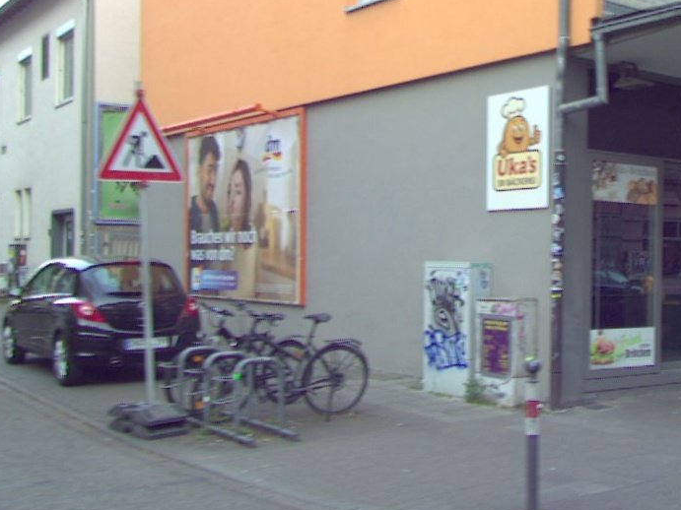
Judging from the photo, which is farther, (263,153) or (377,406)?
(263,153)

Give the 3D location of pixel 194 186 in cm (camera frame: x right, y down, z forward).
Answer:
(-244, -110, 1659)

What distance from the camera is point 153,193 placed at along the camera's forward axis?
18118mm

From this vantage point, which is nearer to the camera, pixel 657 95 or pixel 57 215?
pixel 657 95

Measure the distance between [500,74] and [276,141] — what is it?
4688mm

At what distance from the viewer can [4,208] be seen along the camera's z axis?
3112 centimetres

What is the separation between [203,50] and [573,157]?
8258 millimetres

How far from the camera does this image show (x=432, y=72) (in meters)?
11.5

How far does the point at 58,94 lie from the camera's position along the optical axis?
26.6 metres

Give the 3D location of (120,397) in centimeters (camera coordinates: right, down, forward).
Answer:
(-225, 142, 1016)

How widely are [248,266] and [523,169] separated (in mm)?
5950

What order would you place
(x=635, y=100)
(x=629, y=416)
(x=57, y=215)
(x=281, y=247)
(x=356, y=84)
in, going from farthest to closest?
(x=57, y=215)
(x=281, y=247)
(x=356, y=84)
(x=635, y=100)
(x=629, y=416)

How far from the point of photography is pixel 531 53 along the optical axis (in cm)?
1013

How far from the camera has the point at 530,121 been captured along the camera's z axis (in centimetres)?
1007

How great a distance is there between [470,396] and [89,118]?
16528mm

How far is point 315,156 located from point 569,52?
465cm

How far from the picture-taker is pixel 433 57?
11.3 metres

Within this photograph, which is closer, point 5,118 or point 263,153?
point 263,153

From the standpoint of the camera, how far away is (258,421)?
8.83m

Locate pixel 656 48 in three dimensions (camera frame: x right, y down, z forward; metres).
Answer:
(3.20, -2.01, 9.77)

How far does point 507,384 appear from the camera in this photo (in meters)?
9.93

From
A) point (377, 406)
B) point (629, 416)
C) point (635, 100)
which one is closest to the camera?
point (629, 416)

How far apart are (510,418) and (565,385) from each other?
109 cm
